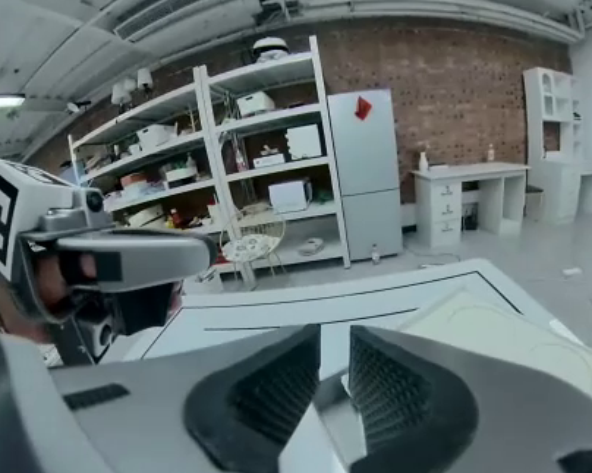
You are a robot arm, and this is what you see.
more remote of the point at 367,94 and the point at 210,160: the point at 210,160
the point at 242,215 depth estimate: 2.2 m
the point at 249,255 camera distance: 1.7 m
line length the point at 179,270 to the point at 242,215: 2.1 m
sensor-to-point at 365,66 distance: 1.9 m
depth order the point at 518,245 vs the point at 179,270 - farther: the point at 518,245
